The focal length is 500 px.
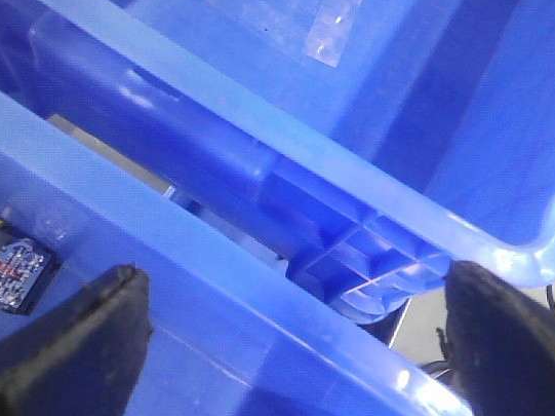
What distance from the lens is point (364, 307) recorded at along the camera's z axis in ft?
0.926

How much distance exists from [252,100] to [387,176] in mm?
55

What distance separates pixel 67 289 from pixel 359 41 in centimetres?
27.8

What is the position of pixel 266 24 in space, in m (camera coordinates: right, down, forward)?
(-0.009, -0.141, 0.384)

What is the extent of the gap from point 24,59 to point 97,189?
0.142m

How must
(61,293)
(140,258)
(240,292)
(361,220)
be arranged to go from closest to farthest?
(240,292) < (140,258) < (361,220) < (61,293)

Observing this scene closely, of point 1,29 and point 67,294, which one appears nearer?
point 1,29

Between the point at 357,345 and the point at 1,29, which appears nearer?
the point at 357,345

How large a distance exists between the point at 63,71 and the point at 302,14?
242 millimetres

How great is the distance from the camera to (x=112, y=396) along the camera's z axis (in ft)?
0.326

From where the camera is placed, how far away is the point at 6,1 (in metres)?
0.207

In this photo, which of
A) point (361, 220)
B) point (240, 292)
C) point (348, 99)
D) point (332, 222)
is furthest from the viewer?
point (348, 99)

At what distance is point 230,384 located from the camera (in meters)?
0.299

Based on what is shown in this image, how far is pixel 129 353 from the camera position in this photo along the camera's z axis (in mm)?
107

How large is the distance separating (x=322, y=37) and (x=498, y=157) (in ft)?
0.591

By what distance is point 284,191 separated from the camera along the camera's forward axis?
0.221 meters

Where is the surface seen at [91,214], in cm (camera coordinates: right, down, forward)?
(-5.8, 0.2, 16.2)

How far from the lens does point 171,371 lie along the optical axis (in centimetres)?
29.6

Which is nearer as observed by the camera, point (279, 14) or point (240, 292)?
point (240, 292)

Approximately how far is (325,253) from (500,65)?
0.238m

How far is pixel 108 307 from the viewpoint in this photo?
0.095 meters

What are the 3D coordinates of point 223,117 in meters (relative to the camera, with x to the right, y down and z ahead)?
(-0.019, -0.031, 0.174)

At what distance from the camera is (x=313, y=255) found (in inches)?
10.23
